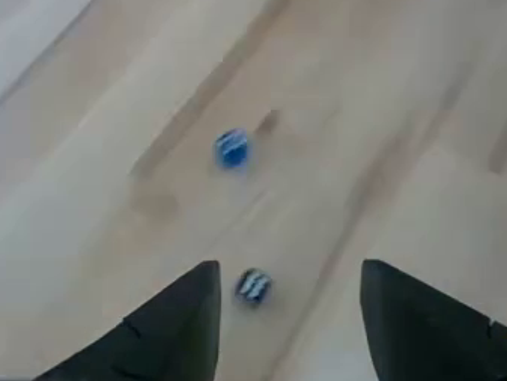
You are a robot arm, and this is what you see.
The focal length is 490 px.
Query: How far left or right of the fingertips is the small blue die at (232, 148)? Answer in a sentence.
Result: The lateral offset of the small blue die at (232, 148) from the gripper fingertips is 21 mm left.
Query: Determine if the end effector, advanced 100 mm along its pointing direction, would still be short of the small blue die at (232, 148).
Result: yes
